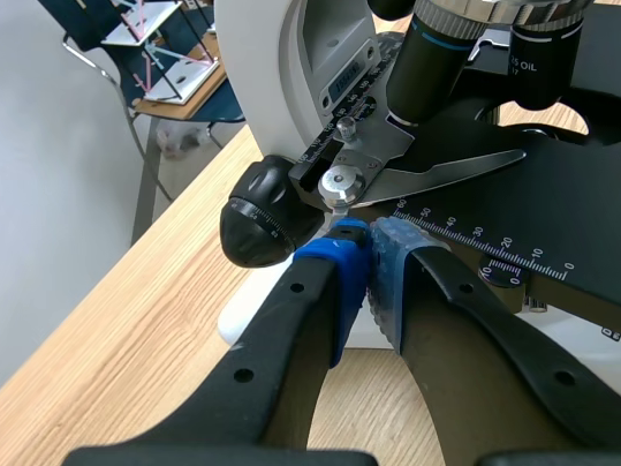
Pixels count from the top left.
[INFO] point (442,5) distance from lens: 5 inches.
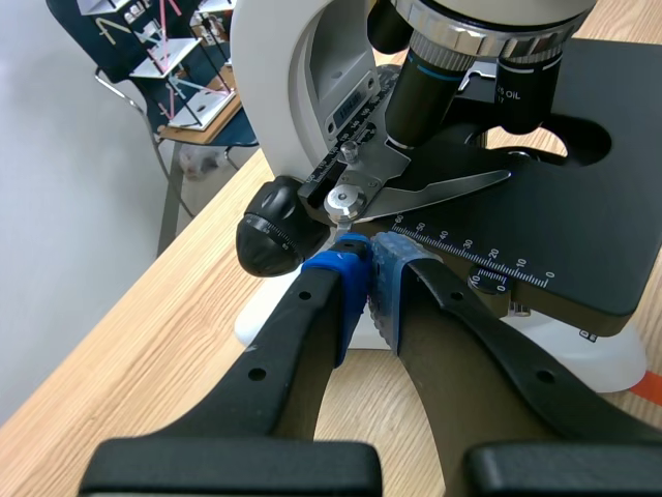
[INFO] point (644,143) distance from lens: 6 inches.
